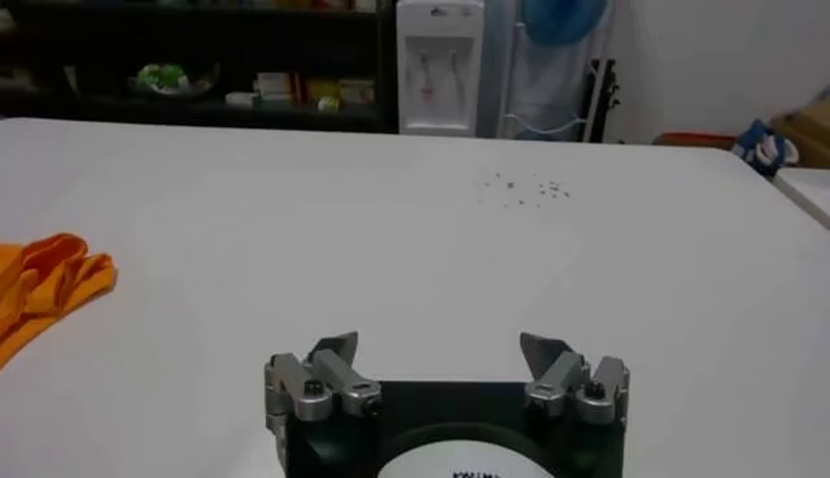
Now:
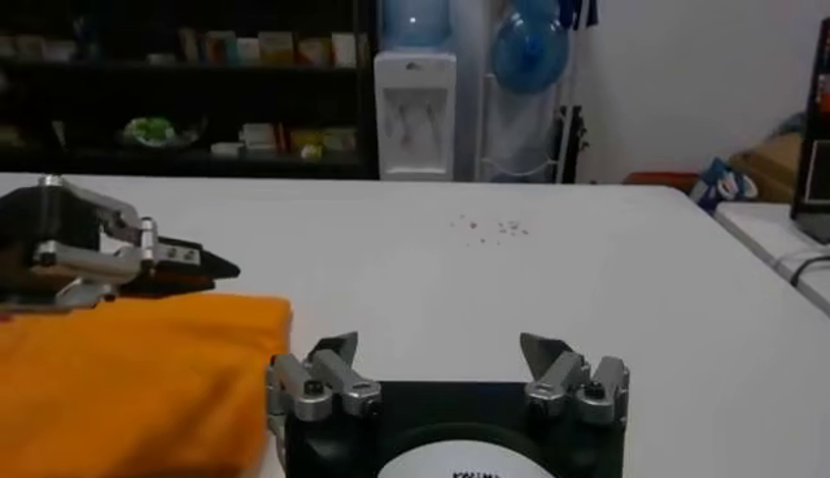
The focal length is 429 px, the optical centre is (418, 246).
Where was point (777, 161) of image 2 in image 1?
[823, 124]
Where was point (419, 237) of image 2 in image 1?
[451, 199]
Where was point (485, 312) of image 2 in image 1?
[524, 284]
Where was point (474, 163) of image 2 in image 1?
[497, 119]
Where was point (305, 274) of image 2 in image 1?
[330, 237]
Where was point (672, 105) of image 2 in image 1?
[714, 61]
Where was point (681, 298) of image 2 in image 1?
[739, 276]
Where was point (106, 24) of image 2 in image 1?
out of view
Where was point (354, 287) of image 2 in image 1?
[383, 253]
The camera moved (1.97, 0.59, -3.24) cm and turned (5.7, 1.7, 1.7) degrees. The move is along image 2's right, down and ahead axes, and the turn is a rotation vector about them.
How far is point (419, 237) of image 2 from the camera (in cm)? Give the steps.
In image 1: (451, 199)
Lens distortion: small
Corrected for the turn = (451, 199) rotated by (-5.7, -1.7, -1.7) degrees = (437, 241)
Shift in x = 437 − 419 = 18 px
Pixels from centre = 437 − 418 = 19 px
Depth = (focal length × move right − pixels from centre × move ahead) ÷ shift = (429 × 1.97 − 19 × (-3.24)) ÷ 18 = (845.13 − (-61.56)) ÷ 18 = 906.69 ÷ 18 = 50.4 cm
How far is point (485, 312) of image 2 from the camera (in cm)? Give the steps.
In image 1: (524, 284)
Lens distortion: small
Corrected for the turn = (524, 284) rotated by (-5.7, -1.7, -1.7) degrees = (514, 324)
Shift in x = 514 − 485 = 29 px
Pixels from centre = 514 − 418 = 96 px
Depth = (focal length × move right − pixels from centre × move ahead) ÷ shift = (429 × 1.97 − 96 × (-3.24)) ÷ 29 = (845.13 − (-311.04)) ÷ 29 = 1156.17 ÷ 29 = 39.9 cm
